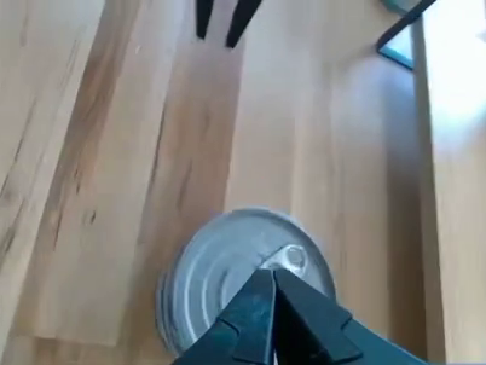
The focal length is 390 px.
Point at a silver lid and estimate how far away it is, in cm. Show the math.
Pixel: (252, 239)
Edges: (157, 299), (315, 244)
Apparent size = √((315 − 157)² + (299 − 244)²) = 167 px
Actual size ≈ 8.3 cm
Depth = focal length × actual size ÷ apparent size = 390 × 8.3 ÷ 167 = 19.4 cm
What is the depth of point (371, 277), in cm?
25.8
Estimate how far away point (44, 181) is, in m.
0.18
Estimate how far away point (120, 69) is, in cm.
21.3
